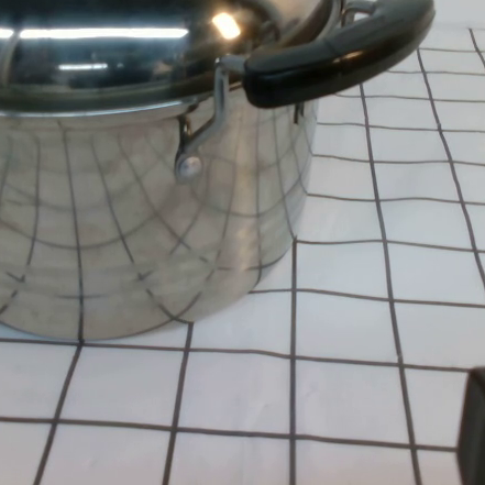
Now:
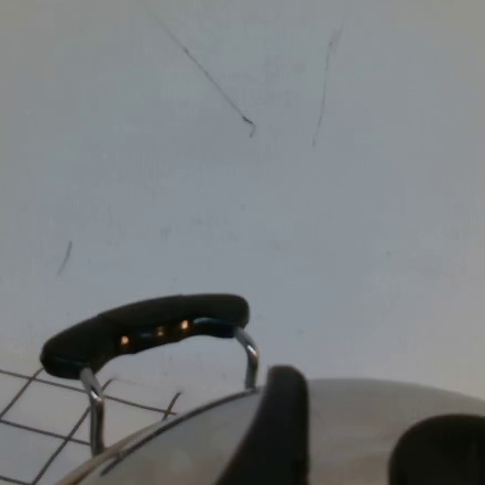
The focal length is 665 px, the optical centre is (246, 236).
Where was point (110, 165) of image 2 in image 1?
out of view
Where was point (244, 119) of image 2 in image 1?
out of view
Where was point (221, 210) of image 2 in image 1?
out of view
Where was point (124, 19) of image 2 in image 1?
out of view
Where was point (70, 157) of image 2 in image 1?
out of view
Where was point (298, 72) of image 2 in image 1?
out of view
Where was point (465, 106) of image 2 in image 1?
out of view
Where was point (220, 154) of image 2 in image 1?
out of view
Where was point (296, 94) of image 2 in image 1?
out of view
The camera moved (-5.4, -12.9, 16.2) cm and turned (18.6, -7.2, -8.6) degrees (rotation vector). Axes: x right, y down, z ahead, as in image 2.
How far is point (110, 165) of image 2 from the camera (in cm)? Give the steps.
Match in image 1: out of view, so can't triangulate
Depth ≈ 41.1 cm
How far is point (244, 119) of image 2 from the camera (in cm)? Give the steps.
Match in image 1: out of view, so can't triangulate
Depth ≈ 37.8 cm
